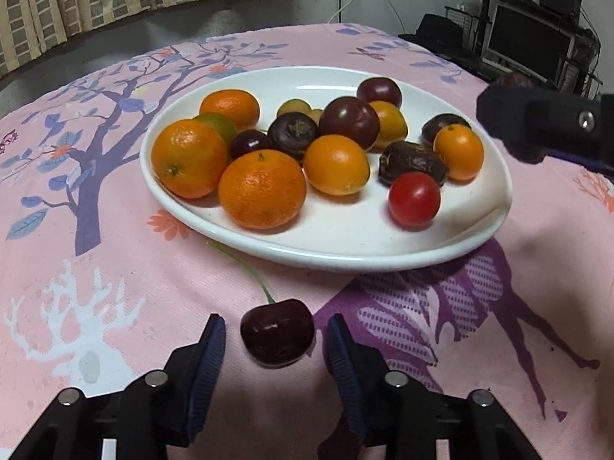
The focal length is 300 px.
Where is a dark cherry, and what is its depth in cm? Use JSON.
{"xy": [278, 333], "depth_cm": 10.7}
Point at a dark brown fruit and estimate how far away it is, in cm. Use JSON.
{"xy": [402, 157], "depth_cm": 16.3}
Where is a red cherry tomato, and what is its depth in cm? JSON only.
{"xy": [415, 197], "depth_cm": 14.0}
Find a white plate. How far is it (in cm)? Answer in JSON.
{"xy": [353, 234], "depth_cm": 15.4}
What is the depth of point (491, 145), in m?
0.173
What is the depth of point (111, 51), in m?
0.729
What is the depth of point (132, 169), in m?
0.212
